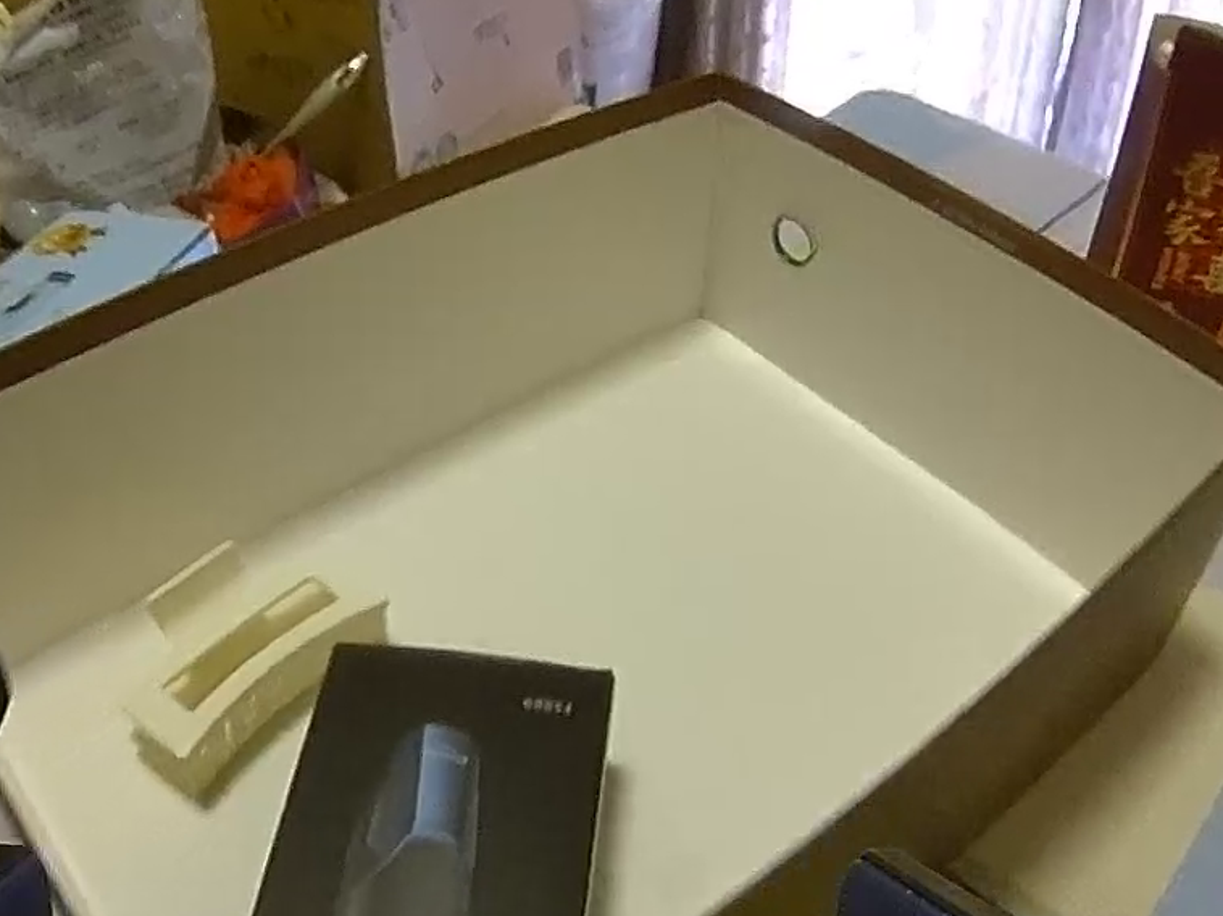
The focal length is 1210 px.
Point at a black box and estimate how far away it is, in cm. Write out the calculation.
Location: (417, 913)
Edge pixels: (265, 873), (585, 915)
Size in the image = √((585 - 265)² + (915 - 873)²) = 323 px
Physical size ≈ 7.9 cm
Depth = focal length × physical size / size in the image = 1210 × 7.9 / 323 = 29.6 cm
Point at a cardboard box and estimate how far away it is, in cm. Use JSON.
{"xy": [676, 389], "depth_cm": 48.0}
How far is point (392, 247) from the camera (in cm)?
39.0
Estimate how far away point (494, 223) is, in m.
0.41
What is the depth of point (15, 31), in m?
0.96
